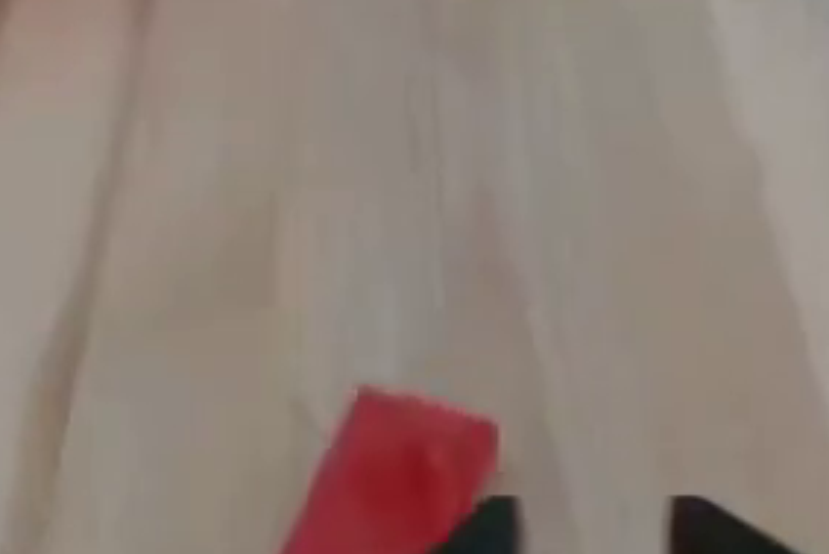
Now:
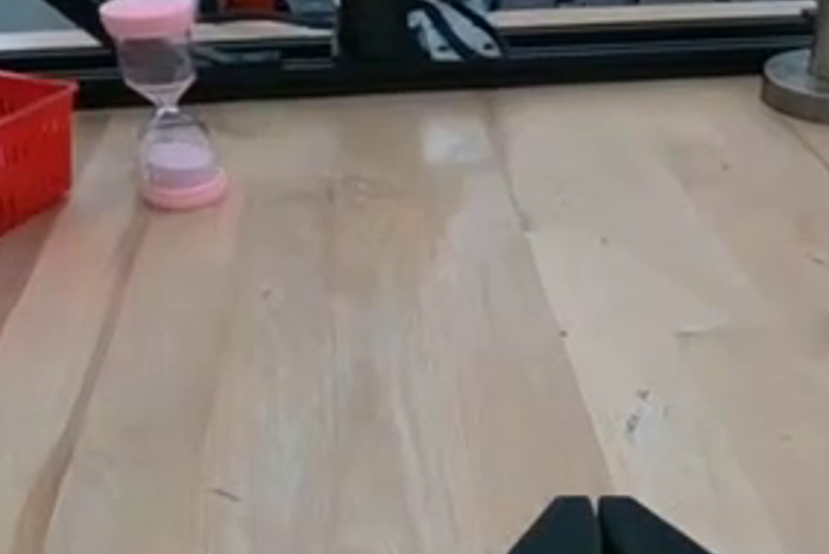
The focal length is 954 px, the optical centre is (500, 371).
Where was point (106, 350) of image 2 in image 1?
[125, 148]
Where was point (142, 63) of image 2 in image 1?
out of view
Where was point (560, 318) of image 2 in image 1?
[753, 138]
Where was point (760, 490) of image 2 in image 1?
out of view
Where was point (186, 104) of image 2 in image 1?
out of view
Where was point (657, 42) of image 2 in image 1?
out of view
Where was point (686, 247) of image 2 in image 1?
out of view
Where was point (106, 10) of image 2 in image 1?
out of view
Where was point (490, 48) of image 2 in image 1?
out of view
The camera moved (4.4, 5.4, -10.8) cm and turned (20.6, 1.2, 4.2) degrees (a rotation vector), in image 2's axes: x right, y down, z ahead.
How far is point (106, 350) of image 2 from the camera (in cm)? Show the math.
Match in image 1: (125, 148)
Lens distortion: small
With the camera's turn undone = (125, 148) rotated by (-20.6, -1.2, -4.2) degrees = (104, 524)
Disparity in y = 524 - 350 = 174 px
Pixels from centre = 524 - 371 = 153 px
Depth = (focal length * move down - pixels from centre * move ahead) / disparity = (954 * 5.4 - 153 * (-10.8)) / 174 = (5151.6 - (-1652.4)) / 174 = 6804 / 174 = 39.1 cm
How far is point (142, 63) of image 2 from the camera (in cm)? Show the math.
Match in image 1: out of view, so can't triangulate
Depth by eye ≈ 46.0 cm
